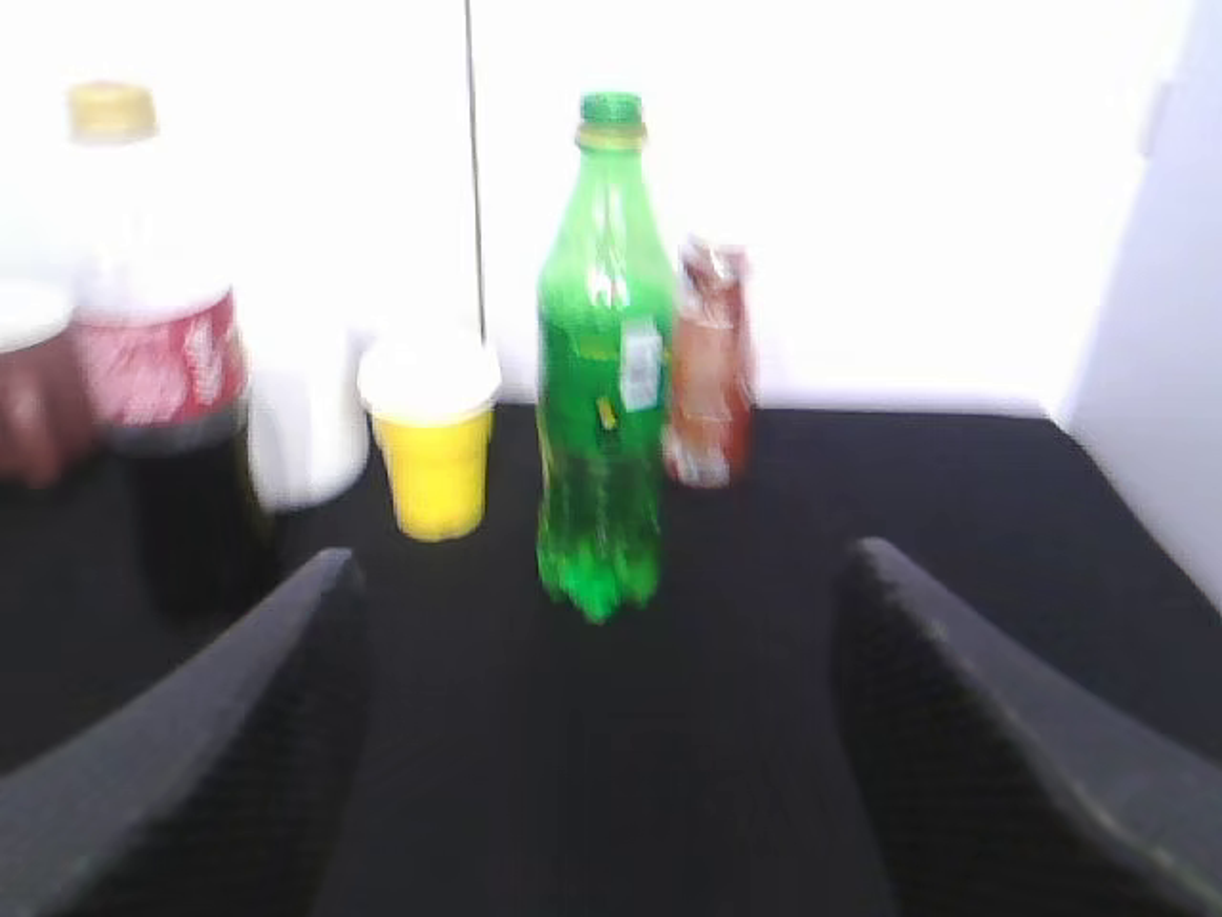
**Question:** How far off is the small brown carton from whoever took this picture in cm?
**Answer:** 48.5 centimetres

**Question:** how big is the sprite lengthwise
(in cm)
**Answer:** 21.8 centimetres

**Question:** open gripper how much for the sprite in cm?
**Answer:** 5.3 centimetres

